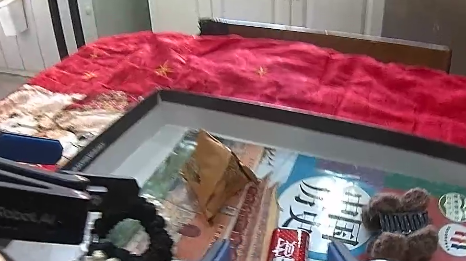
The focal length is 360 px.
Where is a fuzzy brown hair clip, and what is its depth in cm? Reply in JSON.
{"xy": [400, 223], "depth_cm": 20.2}
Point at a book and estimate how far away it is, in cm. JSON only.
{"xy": [249, 204], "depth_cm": 25.4}
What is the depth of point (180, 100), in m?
0.326
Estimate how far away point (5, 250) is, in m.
0.169
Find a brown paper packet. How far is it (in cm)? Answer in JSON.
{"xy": [215, 175], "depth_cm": 23.1}
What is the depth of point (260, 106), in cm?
30.2
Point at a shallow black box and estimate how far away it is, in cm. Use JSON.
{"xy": [329, 123], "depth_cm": 28.7}
